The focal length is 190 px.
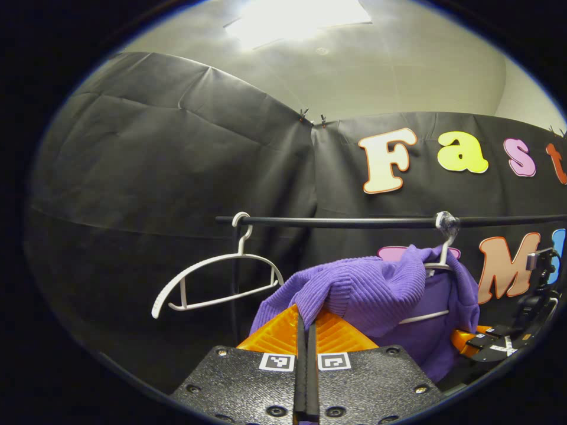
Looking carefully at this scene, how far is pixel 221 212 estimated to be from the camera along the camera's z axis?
506mm

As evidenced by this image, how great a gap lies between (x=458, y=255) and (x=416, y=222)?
46.2cm

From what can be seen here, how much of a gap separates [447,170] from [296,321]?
761 millimetres

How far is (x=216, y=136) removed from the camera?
0.519m

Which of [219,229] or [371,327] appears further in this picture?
[219,229]

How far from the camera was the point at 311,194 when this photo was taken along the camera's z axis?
80.3cm

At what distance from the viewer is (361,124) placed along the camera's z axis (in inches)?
31.68

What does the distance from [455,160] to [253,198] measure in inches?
30.23

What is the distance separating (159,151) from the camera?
0.389 meters

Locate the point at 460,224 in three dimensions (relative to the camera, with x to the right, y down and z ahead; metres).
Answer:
(0.254, 0.017, 0.185)

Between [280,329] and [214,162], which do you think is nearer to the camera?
[280,329]

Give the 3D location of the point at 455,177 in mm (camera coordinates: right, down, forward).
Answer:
(619, -153, 466)

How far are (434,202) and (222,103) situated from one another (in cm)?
85.1

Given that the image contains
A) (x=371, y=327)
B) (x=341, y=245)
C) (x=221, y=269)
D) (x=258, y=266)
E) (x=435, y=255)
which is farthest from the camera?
(x=341, y=245)

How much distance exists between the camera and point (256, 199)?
1.986ft

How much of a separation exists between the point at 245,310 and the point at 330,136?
38.90 inches

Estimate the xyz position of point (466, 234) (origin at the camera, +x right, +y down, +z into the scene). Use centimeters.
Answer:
(60.7, 7.8, 40.6)

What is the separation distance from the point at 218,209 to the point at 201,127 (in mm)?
291

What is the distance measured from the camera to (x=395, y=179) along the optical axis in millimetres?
629

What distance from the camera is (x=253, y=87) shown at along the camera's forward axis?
648mm

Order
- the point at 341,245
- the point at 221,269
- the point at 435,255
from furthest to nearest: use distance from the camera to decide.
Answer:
the point at 341,245
the point at 221,269
the point at 435,255

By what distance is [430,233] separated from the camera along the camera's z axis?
0.509 m

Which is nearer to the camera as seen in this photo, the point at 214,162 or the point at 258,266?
the point at 214,162
